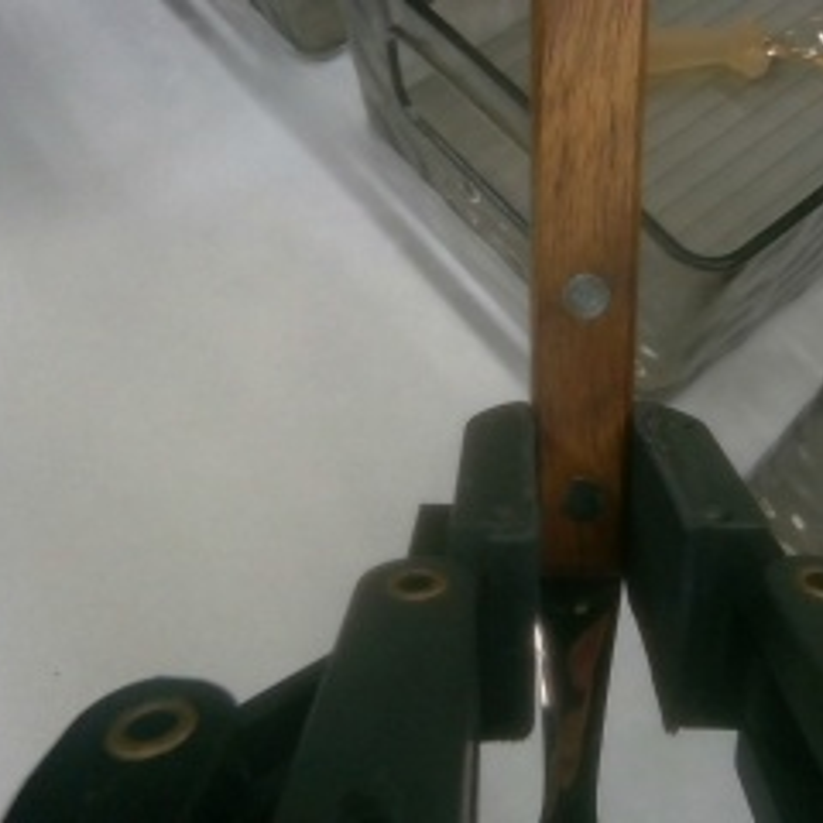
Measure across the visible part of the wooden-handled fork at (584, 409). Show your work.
True size ≈ 1.0 cm
Edge pixels: (536, 409), (629, 409)
Size in the image = 629 − 536 = 93 px
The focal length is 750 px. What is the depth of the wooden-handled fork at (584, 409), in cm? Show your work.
Depth = focal length × true size ÷ size in the image = 750 × 1.0 ÷ 93 = 8.1 cm
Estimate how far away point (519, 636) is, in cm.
7.1
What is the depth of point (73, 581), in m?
0.20
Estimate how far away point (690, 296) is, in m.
0.17
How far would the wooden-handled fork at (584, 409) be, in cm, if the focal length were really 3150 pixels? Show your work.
Depth = focal length × true size ÷ size in the image = 3150 × 1.0 ÷ 93 = 33.9 cm
